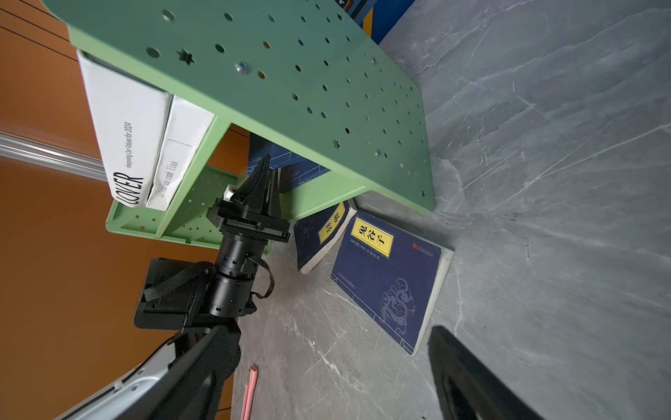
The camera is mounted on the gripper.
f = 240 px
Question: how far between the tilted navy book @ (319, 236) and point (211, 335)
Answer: 404 mm

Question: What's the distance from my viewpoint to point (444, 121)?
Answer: 336 mm

